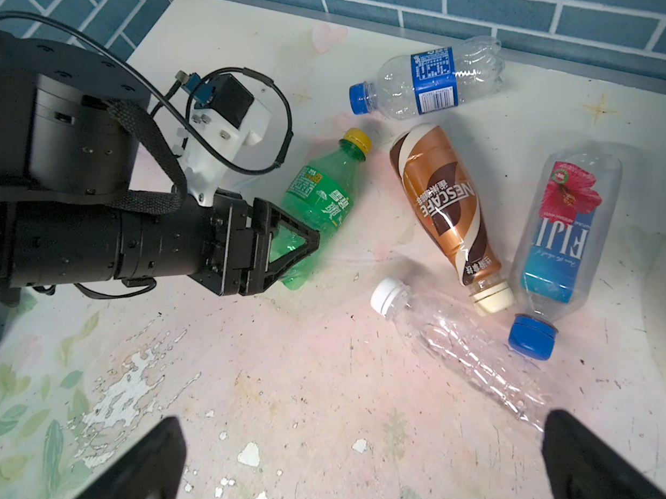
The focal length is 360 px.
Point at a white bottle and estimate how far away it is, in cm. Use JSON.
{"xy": [431, 80], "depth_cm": 36.2}
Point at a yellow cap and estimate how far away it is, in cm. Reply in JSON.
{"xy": [355, 136], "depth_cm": 37.1}
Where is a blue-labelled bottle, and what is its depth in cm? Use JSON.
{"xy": [574, 204], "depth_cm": 28.5}
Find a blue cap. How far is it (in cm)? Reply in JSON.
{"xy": [531, 338], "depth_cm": 27.0}
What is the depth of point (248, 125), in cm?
27.6
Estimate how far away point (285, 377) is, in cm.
34.1
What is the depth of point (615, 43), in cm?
38.0
